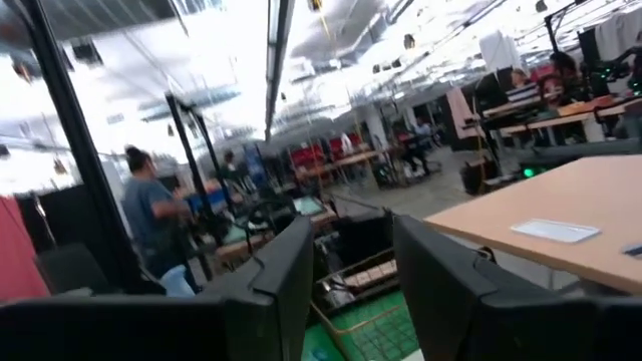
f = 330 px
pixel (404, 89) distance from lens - 5.2 m
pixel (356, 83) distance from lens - 5.2 m
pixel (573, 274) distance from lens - 0.6 m
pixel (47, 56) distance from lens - 0.7 m
